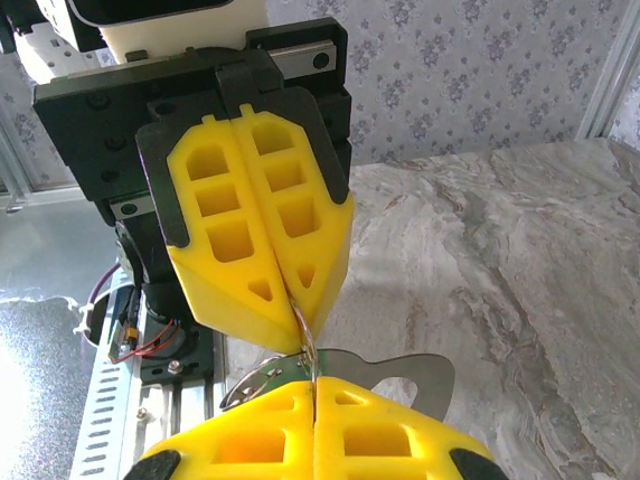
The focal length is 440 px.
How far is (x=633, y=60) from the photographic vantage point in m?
0.757

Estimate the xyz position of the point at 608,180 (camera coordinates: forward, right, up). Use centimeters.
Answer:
(69.1, 45.2, 9.3)

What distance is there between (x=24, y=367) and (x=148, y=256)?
0.191 meters

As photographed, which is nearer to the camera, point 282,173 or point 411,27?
point 282,173

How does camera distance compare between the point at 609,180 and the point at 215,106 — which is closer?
the point at 215,106

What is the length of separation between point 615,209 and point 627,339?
251mm

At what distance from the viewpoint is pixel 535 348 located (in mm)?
448

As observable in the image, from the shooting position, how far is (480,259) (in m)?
0.552

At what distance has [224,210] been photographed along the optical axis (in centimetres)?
11.9

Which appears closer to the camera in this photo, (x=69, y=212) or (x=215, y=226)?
(x=215, y=226)

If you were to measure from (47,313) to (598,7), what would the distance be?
0.917 m

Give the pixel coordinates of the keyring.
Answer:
(306,333)

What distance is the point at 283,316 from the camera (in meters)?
0.106

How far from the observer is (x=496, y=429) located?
383 millimetres

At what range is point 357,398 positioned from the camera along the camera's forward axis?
82 mm

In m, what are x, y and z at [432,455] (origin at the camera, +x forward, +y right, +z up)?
(0.063, 0.016, -0.031)

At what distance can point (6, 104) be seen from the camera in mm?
609

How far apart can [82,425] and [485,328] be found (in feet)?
1.327
